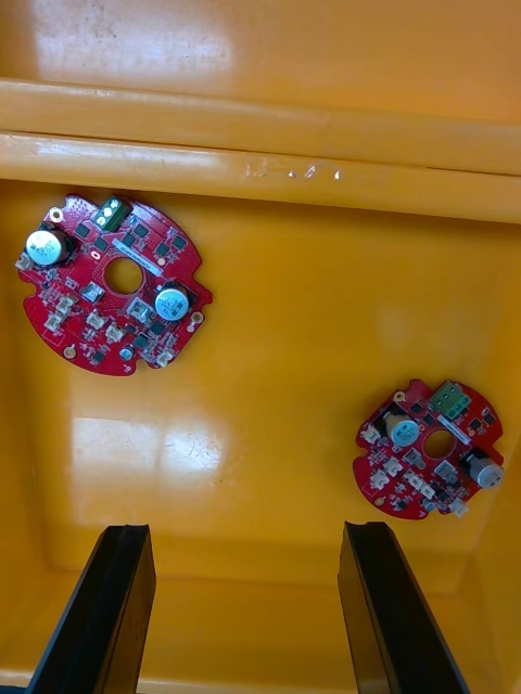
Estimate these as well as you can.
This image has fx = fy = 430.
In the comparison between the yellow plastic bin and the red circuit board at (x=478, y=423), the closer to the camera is the yellow plastic bin.
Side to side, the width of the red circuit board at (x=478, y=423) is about 8.9 cm.
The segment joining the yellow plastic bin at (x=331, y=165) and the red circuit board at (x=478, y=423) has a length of 18.6 cm.
